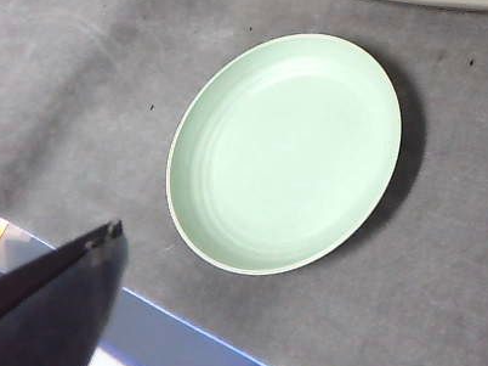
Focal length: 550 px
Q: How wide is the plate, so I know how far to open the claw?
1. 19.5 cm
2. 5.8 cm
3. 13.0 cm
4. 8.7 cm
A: 1
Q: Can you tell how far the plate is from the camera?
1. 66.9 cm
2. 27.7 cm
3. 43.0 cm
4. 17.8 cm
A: 3
